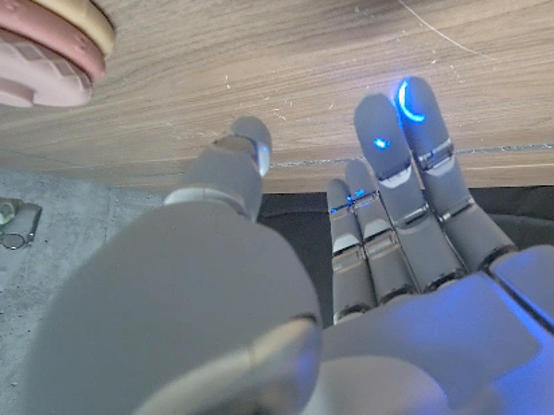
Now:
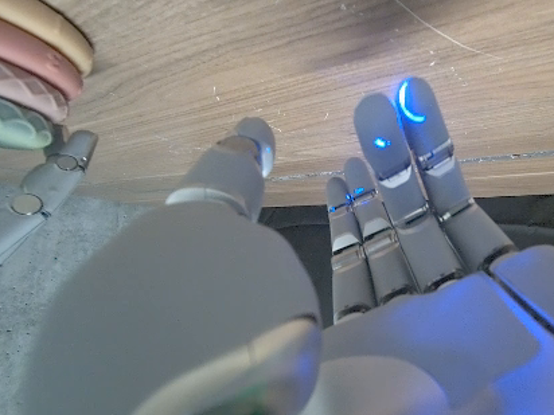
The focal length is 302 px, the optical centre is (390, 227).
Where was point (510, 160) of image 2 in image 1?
[501, 152]
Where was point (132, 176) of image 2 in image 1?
[129, 160]
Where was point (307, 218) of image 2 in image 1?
[305, 205]
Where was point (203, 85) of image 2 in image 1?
[216, 74]
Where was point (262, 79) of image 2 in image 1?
[274, 71]
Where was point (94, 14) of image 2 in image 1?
[123, 6]
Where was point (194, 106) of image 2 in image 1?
[204, 93]
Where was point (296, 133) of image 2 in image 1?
[300, 121]
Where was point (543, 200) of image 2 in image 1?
[531, 192]
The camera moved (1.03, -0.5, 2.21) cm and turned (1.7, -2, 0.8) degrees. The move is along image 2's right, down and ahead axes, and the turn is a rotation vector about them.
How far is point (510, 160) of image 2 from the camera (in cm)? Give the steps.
Match in image 1: (501, 152)
Lens distortion: small, but non-square pixels can throw off triangulation
Depth ~ 40.9 cm
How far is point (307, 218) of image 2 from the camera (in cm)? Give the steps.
Match in image 1: (305, 205)
Lens distortion: small
Without the rotation = (305, 205) rotated by (-1.7, 2, -0.8) degrees = (316, 215)
Disparity in x = 316 - 307 = 9 px, too small to triangulate
Depth ~ 82.6 cm
